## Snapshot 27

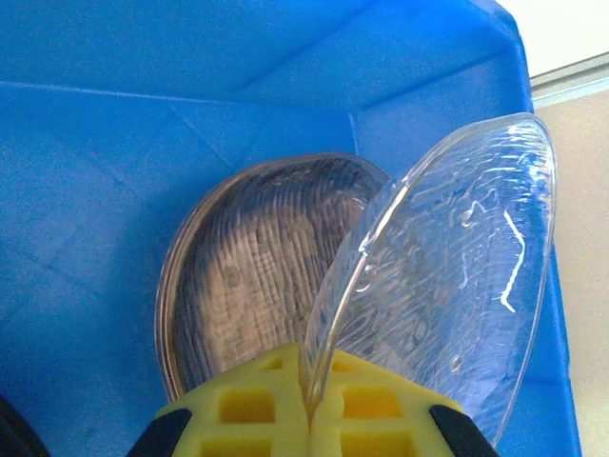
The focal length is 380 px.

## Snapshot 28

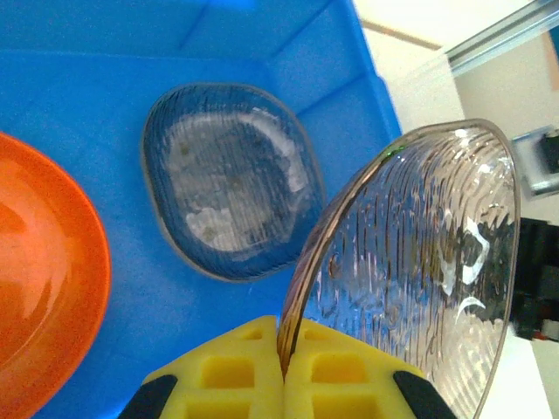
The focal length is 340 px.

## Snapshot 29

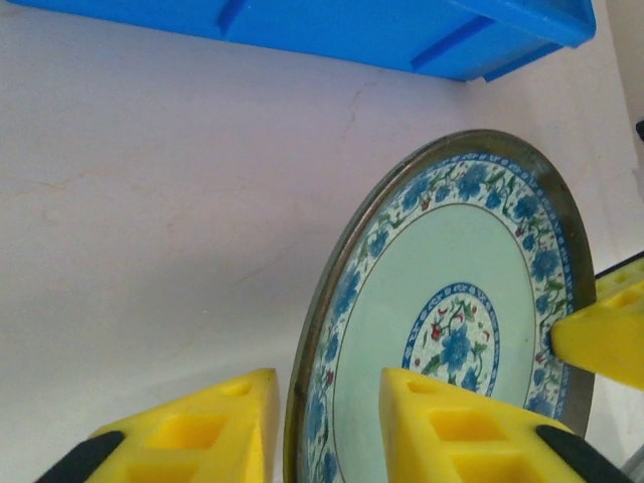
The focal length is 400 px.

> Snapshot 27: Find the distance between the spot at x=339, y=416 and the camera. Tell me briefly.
Around 61mm.
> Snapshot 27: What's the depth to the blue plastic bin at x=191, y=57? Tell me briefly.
Depth: 111mm.
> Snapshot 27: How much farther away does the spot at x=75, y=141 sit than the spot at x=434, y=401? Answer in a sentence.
It's 52mm deeper.
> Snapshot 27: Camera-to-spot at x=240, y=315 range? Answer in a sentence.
I'd say 138mm.
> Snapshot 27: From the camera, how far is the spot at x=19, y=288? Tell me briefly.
104mm.
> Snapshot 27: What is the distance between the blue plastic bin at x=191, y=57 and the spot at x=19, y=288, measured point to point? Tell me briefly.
Around 82mm.
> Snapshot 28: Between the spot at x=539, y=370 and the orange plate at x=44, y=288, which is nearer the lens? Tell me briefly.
The orange plate at x=44, y=288.
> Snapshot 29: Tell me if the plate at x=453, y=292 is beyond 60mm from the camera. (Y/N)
Y
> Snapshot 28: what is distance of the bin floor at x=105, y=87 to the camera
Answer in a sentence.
It's about 221mm away.
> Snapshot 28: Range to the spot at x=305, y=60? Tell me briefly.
About 277mm.
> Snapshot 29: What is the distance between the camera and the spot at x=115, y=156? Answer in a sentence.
Its depth is about 179mm.
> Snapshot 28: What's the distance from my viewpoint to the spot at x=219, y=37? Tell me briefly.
Maybe 241mm.
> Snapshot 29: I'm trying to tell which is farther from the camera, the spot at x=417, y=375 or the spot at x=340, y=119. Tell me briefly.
Looks like the spot at x=340, y=119.
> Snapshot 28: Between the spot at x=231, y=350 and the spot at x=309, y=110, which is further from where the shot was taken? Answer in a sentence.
The spot at x=309, y=110, it's more distant.
